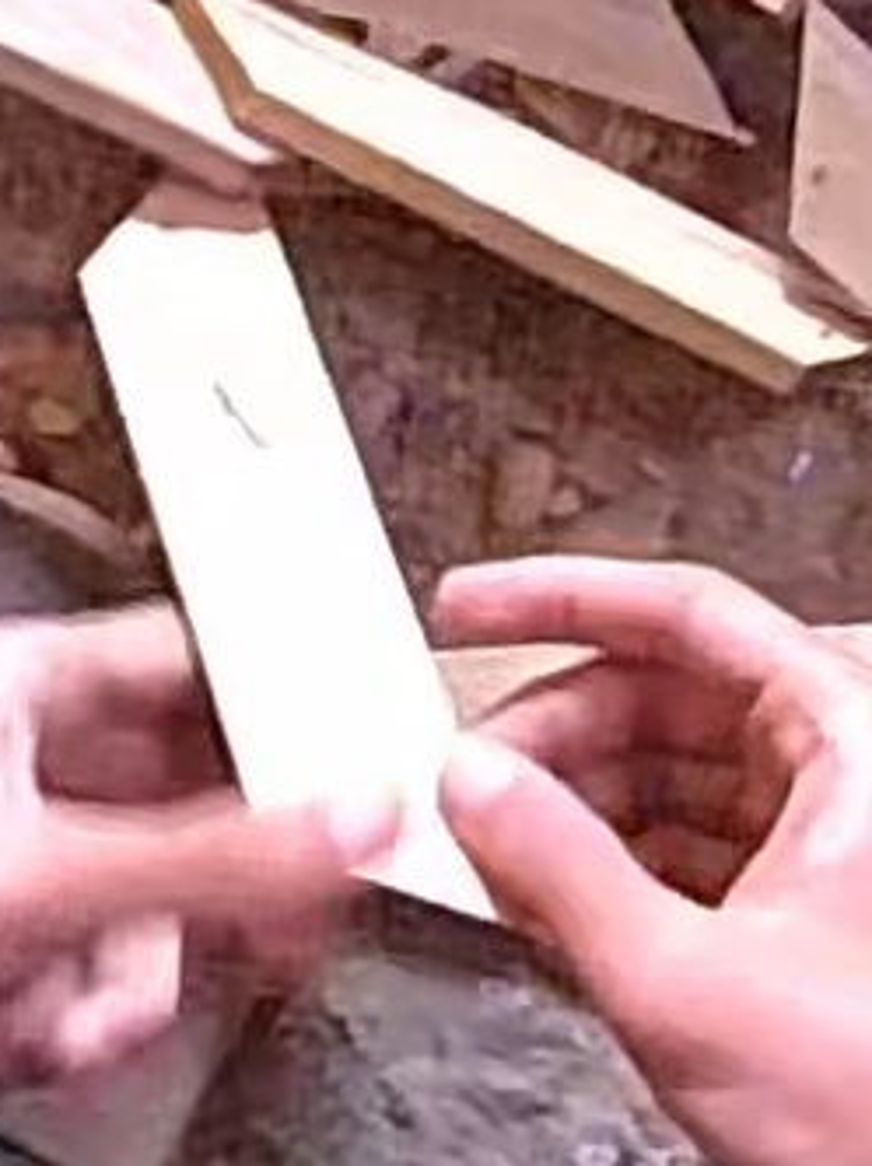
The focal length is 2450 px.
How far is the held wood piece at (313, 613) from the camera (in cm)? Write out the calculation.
Opposite edges: (171, 225), (395, 889)
Real size ≈ 11.8 cm
Size in the image = √((395 − 171)² + (889 − 225)²) = 701 px
Distance from the camera = focal length × real size ÷ size in the image = 2450 × 11.8 ÷ 701 = 41.2 cm
